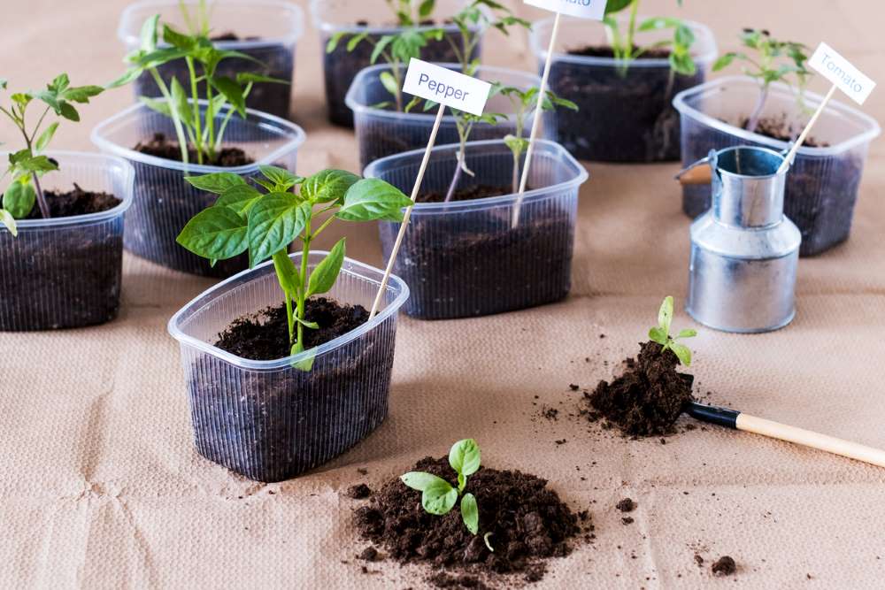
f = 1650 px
I want to know how far the ribbed plastic tub seen at (281, 393) is from the camera.
Answer: 31.4 inches
Tell me how far into the scene the point at (103, 380) sits, measured from the camera.
Answer: 35.8 inches
Order the young seedling sprout seen at (288, 226) and the point at (565, 357) by distance to the camera: which is closest?
Answer: the young seedling sprout seen at (288, 226)
